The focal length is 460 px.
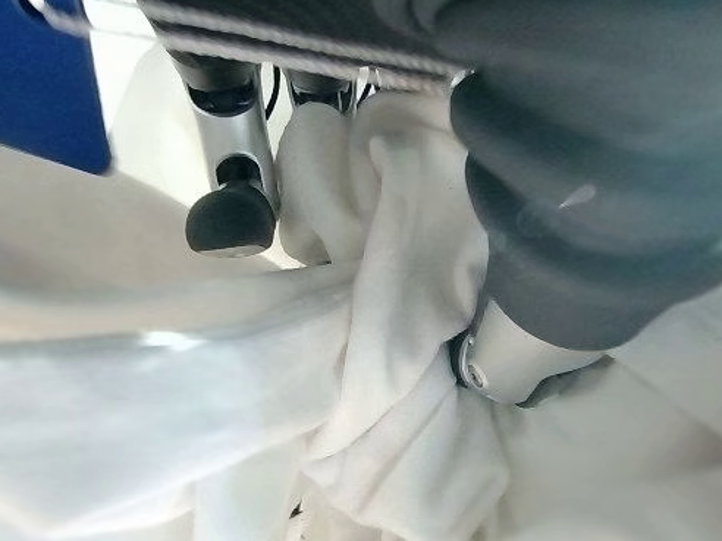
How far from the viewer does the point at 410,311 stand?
78mm

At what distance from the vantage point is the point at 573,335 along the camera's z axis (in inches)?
2.30

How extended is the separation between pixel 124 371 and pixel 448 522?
0.225ft

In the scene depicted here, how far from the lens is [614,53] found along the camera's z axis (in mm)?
53

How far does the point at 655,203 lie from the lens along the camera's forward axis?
51 mm

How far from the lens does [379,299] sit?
7.7cm

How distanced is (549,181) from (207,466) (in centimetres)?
6.6

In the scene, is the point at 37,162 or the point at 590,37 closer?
the point at 590,37

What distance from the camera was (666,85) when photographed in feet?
0.167

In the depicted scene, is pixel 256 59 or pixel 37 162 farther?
pixel 37 162

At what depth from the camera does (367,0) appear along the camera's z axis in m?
0.052

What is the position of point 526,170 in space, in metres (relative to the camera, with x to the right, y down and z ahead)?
(0.016, -0.010, 0.045)

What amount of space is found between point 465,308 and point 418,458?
3.2 centimetres

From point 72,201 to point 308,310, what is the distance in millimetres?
55

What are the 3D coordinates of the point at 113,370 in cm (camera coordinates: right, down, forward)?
(-3.6, 1.5, 6.4)

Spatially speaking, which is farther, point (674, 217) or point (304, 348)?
point (304, 348)

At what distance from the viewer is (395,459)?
3.39 inches

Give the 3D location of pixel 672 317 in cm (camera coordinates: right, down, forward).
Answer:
(4.8, 0.7, 7.0)

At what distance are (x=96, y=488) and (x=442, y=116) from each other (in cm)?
8.0

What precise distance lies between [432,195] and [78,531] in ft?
0.252

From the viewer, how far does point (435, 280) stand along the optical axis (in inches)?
3.04
